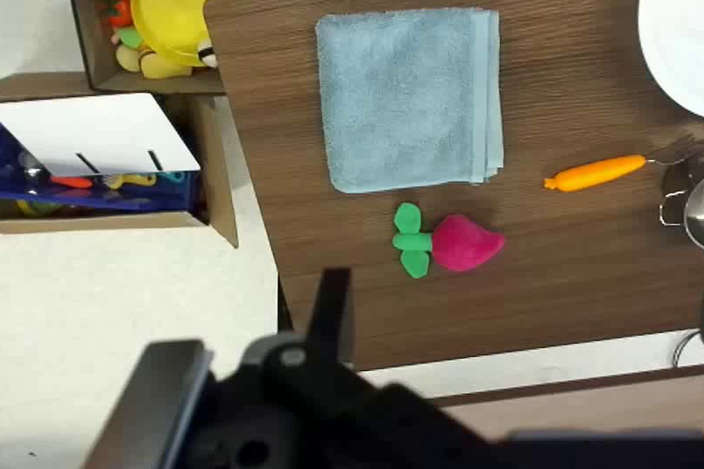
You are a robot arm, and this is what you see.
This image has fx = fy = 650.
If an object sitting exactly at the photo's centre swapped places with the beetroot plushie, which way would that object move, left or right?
right

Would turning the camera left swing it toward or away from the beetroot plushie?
away from

